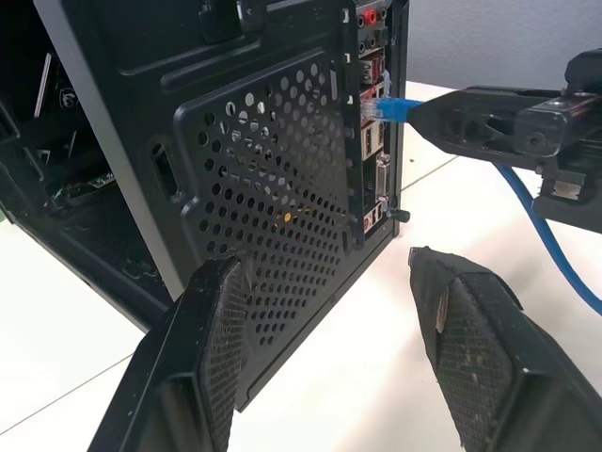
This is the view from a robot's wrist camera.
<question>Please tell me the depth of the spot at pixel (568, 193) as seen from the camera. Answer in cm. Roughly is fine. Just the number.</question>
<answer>13</answer>
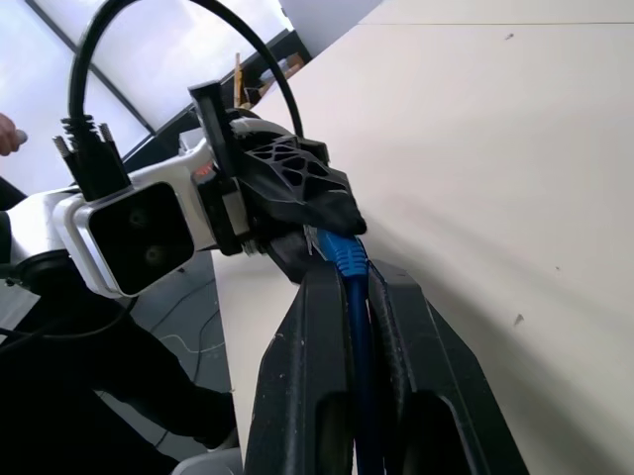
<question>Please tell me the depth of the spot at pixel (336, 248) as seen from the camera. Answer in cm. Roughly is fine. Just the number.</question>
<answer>10</answer>
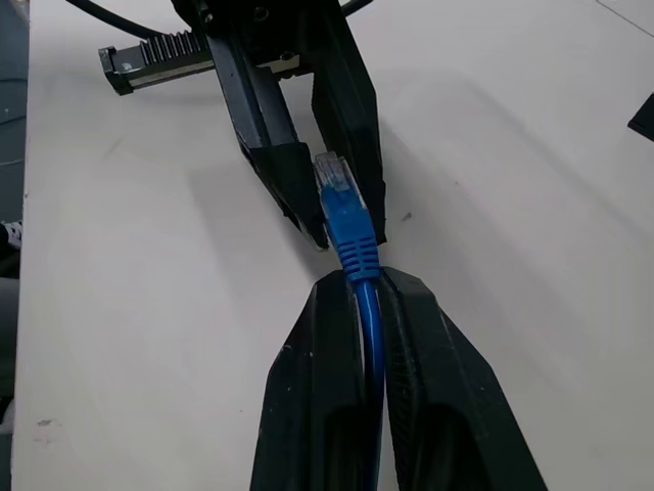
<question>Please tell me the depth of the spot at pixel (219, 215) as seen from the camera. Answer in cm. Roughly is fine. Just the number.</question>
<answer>18</answer>
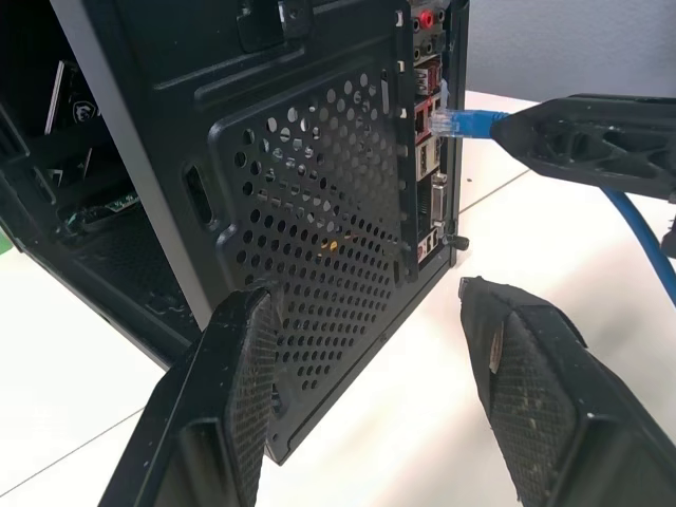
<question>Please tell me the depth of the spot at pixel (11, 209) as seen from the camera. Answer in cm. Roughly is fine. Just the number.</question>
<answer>32</answer>
